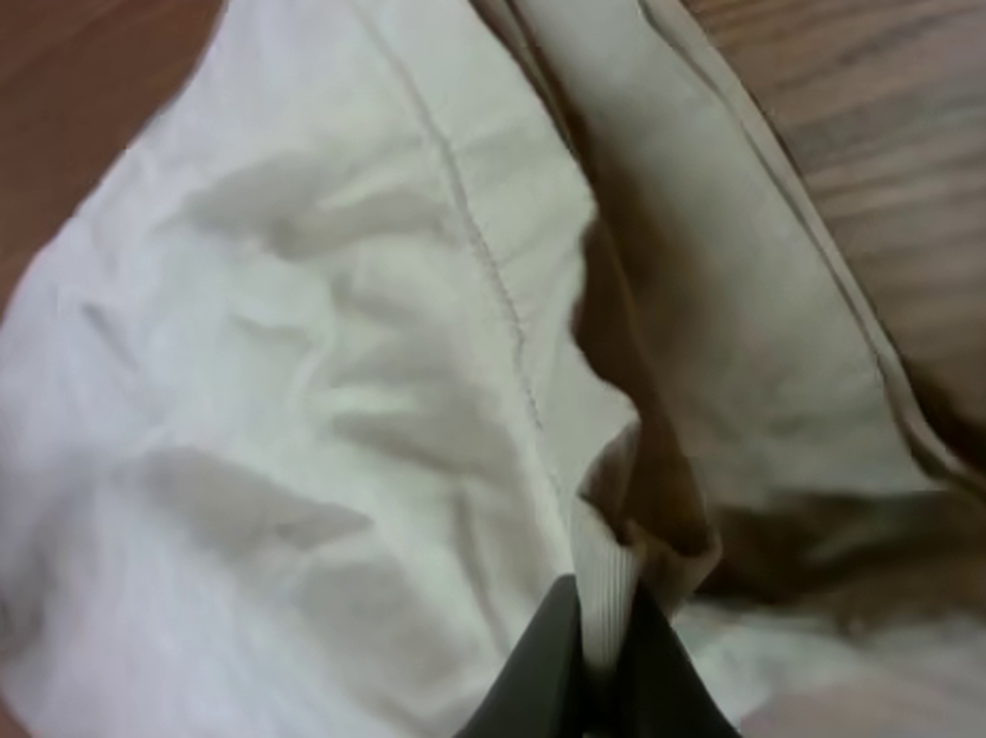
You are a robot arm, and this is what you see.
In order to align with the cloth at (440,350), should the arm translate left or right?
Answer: left
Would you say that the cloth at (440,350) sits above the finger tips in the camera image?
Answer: yes
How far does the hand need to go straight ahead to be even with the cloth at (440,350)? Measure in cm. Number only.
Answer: 13.1
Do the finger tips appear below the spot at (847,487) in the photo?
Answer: yes
